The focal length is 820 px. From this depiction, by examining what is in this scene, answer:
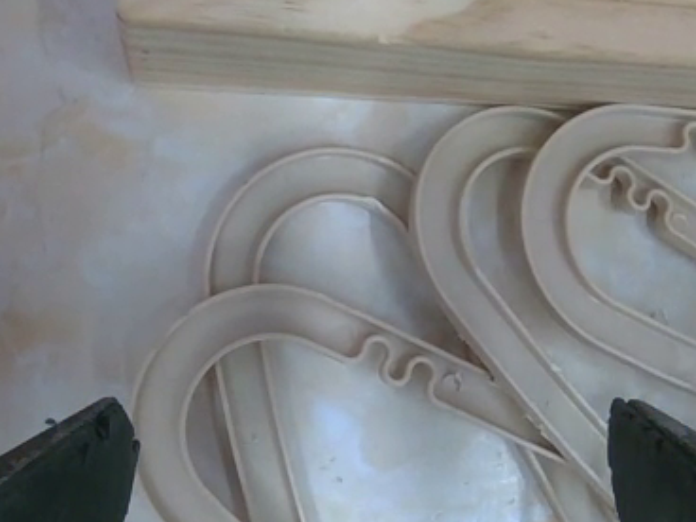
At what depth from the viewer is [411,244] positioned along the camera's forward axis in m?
0.24

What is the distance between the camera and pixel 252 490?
0.780 feet

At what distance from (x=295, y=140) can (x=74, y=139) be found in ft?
0.21

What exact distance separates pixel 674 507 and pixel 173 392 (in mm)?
149

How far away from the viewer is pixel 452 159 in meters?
0.25

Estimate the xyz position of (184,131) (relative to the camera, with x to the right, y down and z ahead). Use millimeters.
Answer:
(-48, -37, 242)

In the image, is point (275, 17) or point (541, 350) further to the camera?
point (541, 350)

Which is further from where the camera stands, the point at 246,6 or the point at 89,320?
the point at 89,320

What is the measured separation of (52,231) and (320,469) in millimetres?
104

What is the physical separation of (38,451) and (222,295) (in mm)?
116

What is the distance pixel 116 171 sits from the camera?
9.37 inches

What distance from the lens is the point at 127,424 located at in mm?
147

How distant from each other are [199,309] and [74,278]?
38 millimetres

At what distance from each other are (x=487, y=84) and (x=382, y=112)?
3.3 centimetres

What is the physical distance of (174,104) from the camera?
0.796 feet

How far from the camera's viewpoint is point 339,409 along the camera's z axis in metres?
0.24

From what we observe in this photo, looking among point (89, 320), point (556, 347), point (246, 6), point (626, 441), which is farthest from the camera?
point (556, 347)

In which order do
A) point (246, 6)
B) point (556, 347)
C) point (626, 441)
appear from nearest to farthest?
point (626, 441), point (246, 6), point (556, 347)

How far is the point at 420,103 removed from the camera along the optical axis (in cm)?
25.6

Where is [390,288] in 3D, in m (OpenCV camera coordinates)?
(0.013, 0.009, 0.251)

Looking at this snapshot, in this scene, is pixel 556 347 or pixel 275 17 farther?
pixel 556 347

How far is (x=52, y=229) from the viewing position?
234 millimetres

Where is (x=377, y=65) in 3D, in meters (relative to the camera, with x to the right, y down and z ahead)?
(0.008, -0.052, 0.222)
